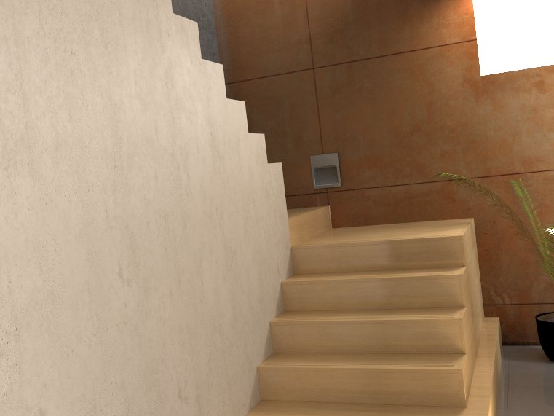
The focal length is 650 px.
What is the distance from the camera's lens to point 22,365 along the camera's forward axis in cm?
188

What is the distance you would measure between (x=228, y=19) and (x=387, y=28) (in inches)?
51.6

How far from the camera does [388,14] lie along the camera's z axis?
4.80 meters

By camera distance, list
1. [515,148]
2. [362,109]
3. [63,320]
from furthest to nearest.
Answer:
[362,109] → [515,148] → [63,320]

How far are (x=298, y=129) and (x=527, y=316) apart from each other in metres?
2.15

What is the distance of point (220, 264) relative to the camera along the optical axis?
3.16 meters

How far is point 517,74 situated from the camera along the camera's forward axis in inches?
179

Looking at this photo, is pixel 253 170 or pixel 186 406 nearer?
pixel 186 406

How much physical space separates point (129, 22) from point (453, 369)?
2.16m

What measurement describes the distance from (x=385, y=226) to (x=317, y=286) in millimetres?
1159

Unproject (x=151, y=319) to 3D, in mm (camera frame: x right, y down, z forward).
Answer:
(-497, 439, 2542)

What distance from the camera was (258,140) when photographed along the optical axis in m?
3.79

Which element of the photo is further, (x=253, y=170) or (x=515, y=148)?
(x=515, y=148)

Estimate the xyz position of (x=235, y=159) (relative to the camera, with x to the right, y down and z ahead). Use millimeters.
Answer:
(-223, -262, 3448)

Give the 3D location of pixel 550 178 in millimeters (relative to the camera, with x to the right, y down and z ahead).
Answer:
(1875, -202, 4529)

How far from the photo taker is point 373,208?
4.97 m

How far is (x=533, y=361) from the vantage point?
4.32 meters

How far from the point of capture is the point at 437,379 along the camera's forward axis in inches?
124

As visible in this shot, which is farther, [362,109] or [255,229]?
[362,109]

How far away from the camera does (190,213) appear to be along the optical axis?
2920 mm

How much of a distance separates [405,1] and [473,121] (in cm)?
101

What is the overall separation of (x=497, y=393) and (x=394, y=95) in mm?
2200

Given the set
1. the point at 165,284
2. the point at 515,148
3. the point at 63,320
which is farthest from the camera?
the point at 515,148
